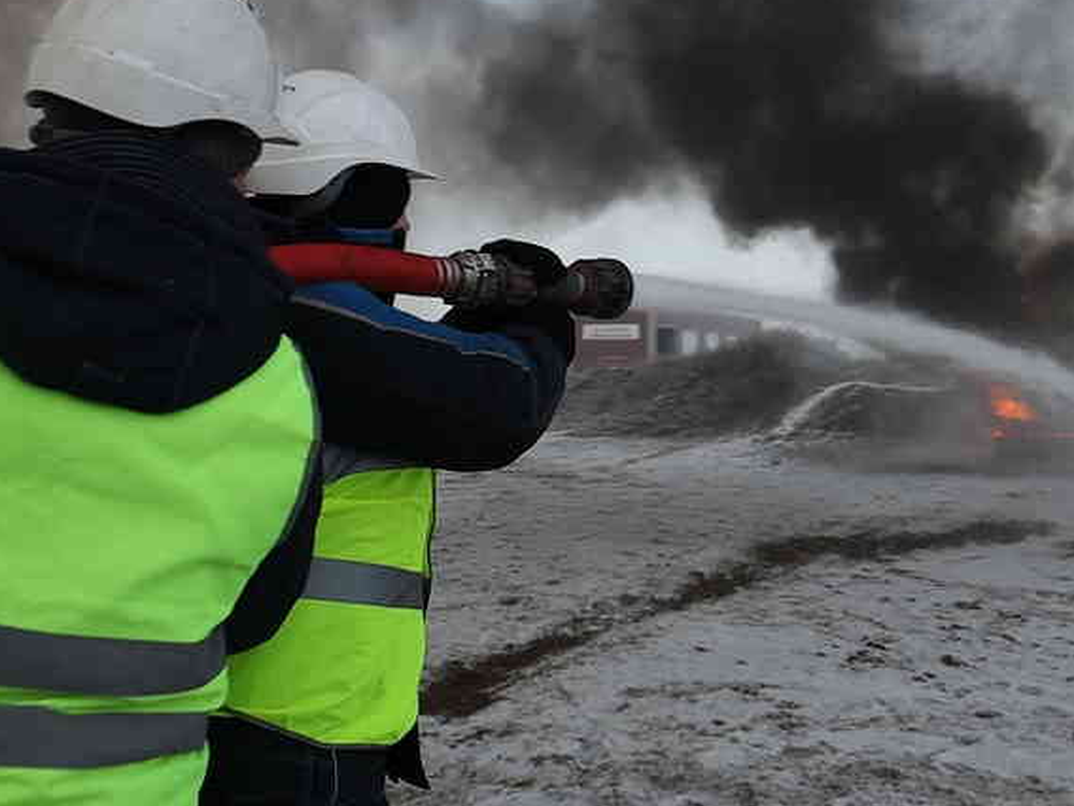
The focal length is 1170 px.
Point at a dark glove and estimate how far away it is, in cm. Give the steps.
Position in the image: (526, 313)
Endpoints: (481, 250), (573, 328)
Size in pixels = sqrt((573 - 481)**2 + (328 - 250)**2) = 121 px
True size ~ 15.3 cm
Distance from the camera = focal length * true size / size in pixels = 1170 * 15.3 / 121 = 147.9 cm
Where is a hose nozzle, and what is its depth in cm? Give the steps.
Position in the image: (520, 288)
Endpoints: (443, 277), (634, 292)
Size in pixels = sqrt((634 - 443)**2 + (292 - 277)**2) = 192 px
True size ~ 23.6 cm
Distance from the camera = focal length * true size / size in pixels = 1170 * 23.6 / 192 = 143.8 cm
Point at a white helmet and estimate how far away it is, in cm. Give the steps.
Position in the image: (161, 50)
Endpoints: (46, 31), (278, 70)
Size in pixels = sqrt((278 - 46)**2 + (70 - 31)**2) = 235 px
True size ~ 24.5 cm
Distance from the camera = focal length * true size / size in pixels = 1170 * 24.5 / 235 = 122.0 cm
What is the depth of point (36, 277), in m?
0.840
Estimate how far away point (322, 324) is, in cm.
116.0
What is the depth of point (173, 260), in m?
0.878
